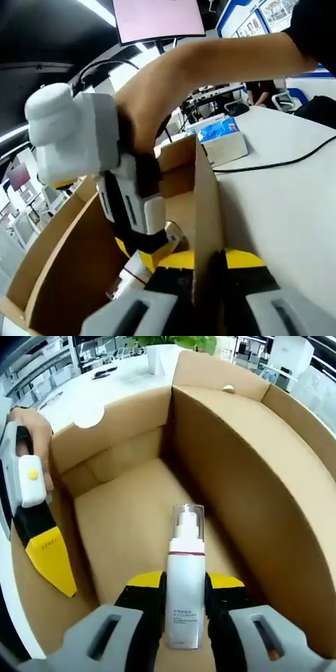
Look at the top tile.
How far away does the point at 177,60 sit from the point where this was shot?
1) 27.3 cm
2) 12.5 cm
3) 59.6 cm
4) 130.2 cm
2
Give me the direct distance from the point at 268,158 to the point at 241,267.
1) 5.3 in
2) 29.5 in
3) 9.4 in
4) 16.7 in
3
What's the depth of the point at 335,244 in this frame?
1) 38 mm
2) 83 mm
2
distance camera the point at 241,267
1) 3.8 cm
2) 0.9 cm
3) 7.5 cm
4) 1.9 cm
3
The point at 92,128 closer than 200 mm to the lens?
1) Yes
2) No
1
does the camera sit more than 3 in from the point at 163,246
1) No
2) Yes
2
